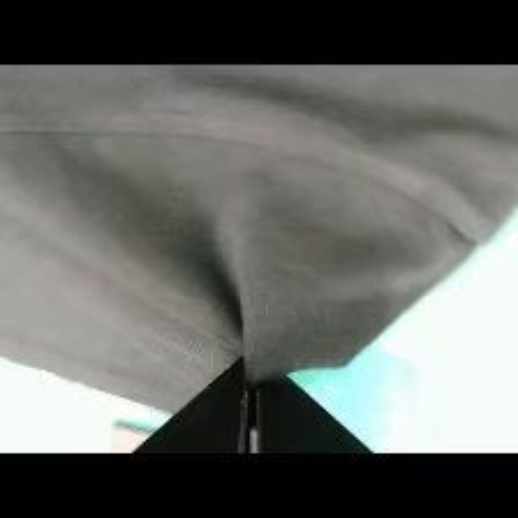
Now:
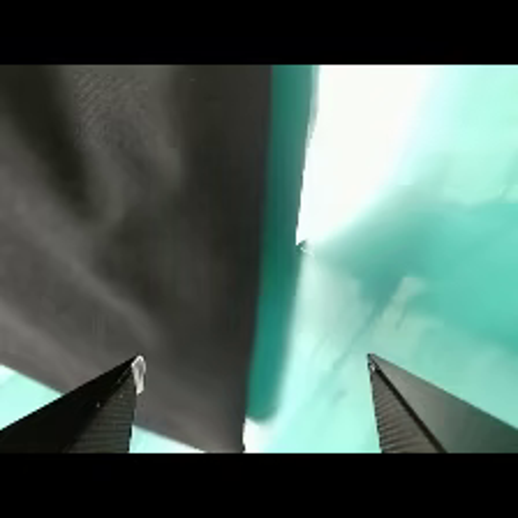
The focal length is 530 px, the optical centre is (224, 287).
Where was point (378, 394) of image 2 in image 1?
on the gripper
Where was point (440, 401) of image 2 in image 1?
on the gripper
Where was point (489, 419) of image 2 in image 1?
on the gripper
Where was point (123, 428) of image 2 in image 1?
on the gripper
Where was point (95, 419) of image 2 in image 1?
on the gripper
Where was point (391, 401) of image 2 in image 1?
on the gripper
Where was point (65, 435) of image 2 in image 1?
on the gripper
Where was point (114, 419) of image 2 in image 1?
on the gripper
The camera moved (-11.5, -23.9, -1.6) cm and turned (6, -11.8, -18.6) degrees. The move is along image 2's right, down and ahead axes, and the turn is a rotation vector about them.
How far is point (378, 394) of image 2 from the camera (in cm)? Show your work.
Same point in image 1: it moves with the camera, so can't triangulate
Depth ≈ 16.0 cm
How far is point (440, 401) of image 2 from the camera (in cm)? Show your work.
Same point in image 1: it moves with the camera, so can't triangulate
Depth ≈ 12.8 cm
